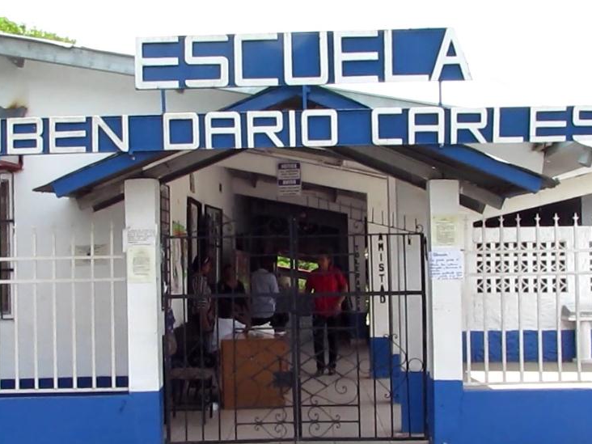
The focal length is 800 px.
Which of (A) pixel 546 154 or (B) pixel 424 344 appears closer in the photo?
(B) pixel 424 344

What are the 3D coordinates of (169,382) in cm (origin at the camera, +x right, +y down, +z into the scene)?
(-108, 138, 680)

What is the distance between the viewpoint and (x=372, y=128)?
19.5 feet

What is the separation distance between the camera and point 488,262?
8661 mm

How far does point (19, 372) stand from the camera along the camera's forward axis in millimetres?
7926

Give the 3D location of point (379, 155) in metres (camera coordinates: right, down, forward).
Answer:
(0.70, -0.56, 6.70)

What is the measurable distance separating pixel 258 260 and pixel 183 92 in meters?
2.77

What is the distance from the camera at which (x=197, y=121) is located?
235 inches

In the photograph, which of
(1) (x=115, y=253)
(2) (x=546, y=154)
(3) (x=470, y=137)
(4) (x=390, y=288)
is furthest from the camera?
(2) (x=546, y=154)

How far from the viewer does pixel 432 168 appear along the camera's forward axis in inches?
265

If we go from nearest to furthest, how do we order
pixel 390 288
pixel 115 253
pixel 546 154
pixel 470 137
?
pixel 470 137 < pixel 390 288 < pixel 115 253 < pixel 546 154

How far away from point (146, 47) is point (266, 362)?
3.64 metres

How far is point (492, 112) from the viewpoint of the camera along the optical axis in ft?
19.5

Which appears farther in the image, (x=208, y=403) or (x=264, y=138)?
(x=208, y=403)

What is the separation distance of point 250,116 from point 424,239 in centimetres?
197

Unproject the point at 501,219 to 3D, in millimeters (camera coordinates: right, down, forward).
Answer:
(1727, -20, 6706)

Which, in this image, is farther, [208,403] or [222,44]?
[208,403]

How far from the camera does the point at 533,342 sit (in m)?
11.0

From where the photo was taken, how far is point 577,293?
6.50m

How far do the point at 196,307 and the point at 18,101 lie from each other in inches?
114

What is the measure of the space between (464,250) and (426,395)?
132 cm

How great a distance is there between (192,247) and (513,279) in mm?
4208

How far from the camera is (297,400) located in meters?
6.83
